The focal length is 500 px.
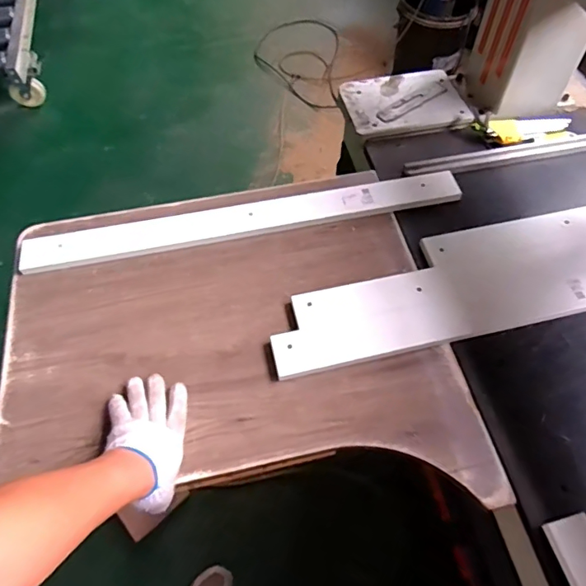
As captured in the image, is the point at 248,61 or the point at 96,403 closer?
the point at 96,403

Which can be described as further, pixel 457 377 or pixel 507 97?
pixel 507 97

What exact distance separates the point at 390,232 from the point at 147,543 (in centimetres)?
110.0

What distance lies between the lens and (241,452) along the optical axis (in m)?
0.67

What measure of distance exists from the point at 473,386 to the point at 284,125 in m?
1.73

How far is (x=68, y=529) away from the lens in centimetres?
44.1

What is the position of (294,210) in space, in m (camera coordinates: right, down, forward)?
(0.003, -0.146, 0.874)

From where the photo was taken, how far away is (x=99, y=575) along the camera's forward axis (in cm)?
137.4

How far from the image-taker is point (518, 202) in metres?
0.92

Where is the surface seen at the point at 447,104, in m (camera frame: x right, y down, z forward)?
(0.331, -0.405, 1.042)

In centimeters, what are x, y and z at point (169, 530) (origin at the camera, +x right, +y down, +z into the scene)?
(-33.5, 64.2, 141.3)

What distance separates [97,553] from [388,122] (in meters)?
1.32

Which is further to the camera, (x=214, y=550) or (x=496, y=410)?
(x=214, y=550)

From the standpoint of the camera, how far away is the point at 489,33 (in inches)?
38.74

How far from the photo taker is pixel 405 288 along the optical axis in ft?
2.60

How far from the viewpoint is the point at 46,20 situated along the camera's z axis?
2.39 meters

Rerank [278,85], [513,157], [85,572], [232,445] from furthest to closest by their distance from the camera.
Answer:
[278,85] > [85,572] > [513,157] > [232,445]

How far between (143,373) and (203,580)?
0.82 metres

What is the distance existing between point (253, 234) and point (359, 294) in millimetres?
212

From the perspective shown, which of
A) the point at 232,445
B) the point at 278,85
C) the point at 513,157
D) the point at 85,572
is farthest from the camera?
the point at 278,85

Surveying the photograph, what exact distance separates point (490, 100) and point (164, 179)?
1.46 metres

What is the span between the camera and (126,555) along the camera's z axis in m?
1.40

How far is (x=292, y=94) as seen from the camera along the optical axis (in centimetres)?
232.7
